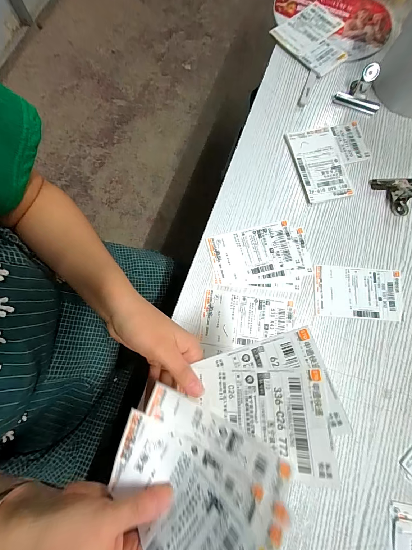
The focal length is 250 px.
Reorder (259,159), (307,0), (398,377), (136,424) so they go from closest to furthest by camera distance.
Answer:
(136,424) < (398,377) < (259,159) < (307,0)

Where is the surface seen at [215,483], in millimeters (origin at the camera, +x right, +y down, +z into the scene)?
(8, 164, 198)

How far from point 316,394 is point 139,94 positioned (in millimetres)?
1473

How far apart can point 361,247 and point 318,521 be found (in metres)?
0.36

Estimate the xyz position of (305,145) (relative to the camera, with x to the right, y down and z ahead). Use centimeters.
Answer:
(16.6, -21.5, 41.9)

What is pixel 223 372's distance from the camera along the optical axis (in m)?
0.23

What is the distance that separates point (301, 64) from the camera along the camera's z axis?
465 millimetres

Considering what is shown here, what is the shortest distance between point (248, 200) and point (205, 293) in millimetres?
164

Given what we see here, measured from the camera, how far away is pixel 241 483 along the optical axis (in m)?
0.19

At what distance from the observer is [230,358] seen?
0.745ft

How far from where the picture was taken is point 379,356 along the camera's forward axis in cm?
34.9

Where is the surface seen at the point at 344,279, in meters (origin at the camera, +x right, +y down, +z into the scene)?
(0.204, 0.007, 0.373)

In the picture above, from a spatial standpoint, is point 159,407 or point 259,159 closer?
point 159,407

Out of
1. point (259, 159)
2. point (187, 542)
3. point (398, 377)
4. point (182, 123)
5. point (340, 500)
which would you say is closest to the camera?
point (187, 542)

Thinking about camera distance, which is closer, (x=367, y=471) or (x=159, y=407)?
(x=159, y=407)

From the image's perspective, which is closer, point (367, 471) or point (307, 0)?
point (367, 471)

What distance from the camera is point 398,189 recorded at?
0.40m

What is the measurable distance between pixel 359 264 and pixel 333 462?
28.7cm

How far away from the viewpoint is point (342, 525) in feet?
0.99

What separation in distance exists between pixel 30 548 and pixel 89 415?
0.702ft

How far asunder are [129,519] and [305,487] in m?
0.22

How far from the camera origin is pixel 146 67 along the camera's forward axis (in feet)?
4.19

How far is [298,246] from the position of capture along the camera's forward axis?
0.38m
